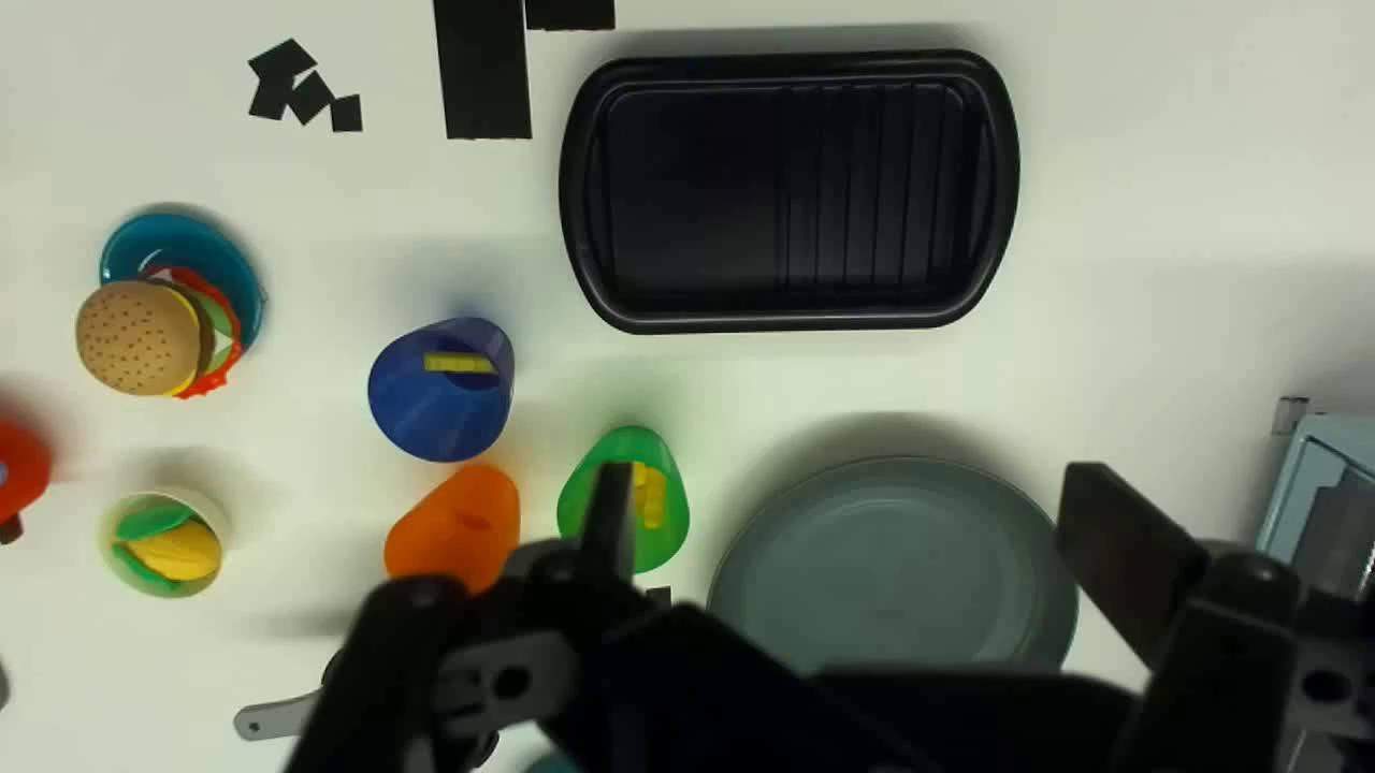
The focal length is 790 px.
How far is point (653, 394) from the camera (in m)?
0.511
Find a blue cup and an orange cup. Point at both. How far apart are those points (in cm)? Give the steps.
Blue cup: pixel (442, 377), depth ≈ 50.8 cm
Orange cup: pixel (456, 538), depth ≈ 47.7 cm
Offset across the image ≈ 10.0 cm
Depth offset = 50.8 − 47.7 = 3.1 cm
Distance = √(offset across the image² + depth offset²) = √(10.0² + 3.1²) = 10.5 cm
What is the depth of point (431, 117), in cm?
44.9
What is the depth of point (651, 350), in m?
0.500
